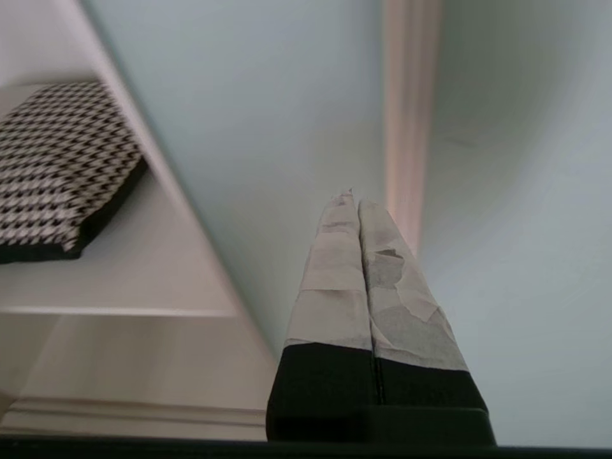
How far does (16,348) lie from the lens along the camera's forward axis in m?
1.001

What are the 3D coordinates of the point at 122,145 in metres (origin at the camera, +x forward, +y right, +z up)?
(0.653, -0.287, 0.131)

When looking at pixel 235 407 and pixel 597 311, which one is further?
pixel 235 407

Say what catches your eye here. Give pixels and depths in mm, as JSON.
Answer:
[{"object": "sliding wardrobe door", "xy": [544, 222], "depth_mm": 250}]

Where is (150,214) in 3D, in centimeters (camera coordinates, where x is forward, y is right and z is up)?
(70.6, -26.3, 2.6)

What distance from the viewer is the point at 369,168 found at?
251 millimetres

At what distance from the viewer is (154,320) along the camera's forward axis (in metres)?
1.112

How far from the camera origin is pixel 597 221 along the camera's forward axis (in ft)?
0.803

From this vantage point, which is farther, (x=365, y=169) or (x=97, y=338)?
(x=97, y=338)

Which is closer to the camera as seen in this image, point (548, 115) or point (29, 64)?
point (548, 115)

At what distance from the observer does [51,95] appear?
0.741 metres

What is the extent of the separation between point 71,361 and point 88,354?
0.044 meters

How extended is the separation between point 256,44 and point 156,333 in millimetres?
1021

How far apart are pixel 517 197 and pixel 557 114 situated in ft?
0.182

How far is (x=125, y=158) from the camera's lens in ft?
2.110

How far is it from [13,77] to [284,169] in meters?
0.858

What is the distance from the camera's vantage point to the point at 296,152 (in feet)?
0.831

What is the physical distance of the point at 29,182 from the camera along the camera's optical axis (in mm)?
587
